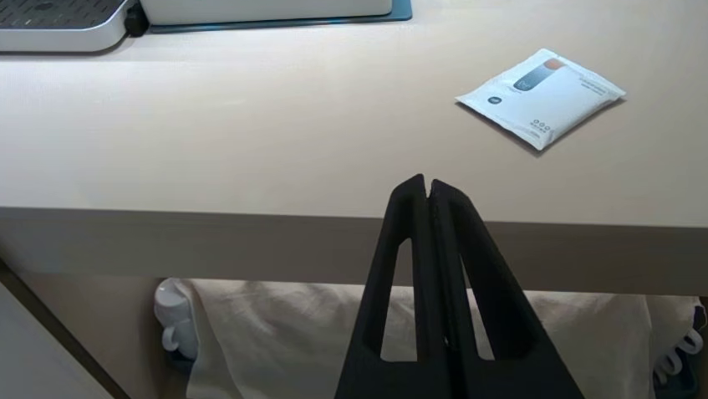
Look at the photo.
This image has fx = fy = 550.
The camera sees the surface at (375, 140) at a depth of 472 millimetres.
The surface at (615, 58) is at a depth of 537 millimetres.
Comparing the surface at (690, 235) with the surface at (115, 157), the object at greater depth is the surface at (115, 157).
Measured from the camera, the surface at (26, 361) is 662 millimetres away.
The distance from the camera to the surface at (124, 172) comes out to 467 millimetres.
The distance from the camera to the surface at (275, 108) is 514 millimetres.
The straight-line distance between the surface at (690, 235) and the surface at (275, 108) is 362 millimetres.
